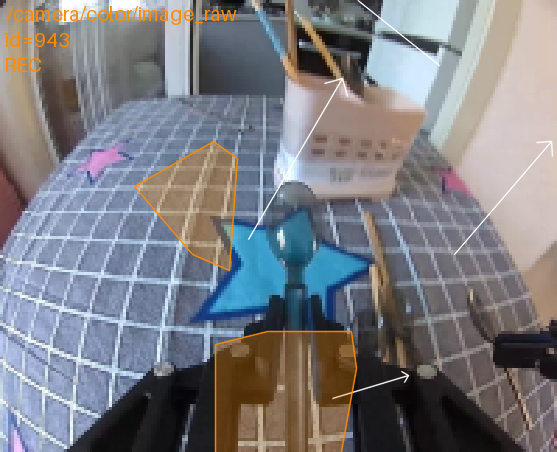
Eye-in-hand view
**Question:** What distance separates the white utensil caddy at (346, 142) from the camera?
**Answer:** 23.1 centimetres.

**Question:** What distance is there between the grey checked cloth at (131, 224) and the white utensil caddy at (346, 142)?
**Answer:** 23.9 centimetres.

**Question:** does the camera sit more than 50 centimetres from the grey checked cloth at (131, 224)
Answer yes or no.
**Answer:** No.

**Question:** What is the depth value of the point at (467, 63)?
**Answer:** 34.0 centimetres.

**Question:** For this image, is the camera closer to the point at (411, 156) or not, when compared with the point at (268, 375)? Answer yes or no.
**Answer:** No.

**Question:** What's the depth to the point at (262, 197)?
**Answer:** 28.3 centimetres.

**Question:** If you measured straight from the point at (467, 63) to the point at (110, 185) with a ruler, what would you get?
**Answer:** 70.4 centimetres.

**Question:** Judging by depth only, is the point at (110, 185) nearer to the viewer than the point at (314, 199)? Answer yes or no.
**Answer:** No.

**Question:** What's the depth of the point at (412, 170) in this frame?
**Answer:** 37.5 centimetres.

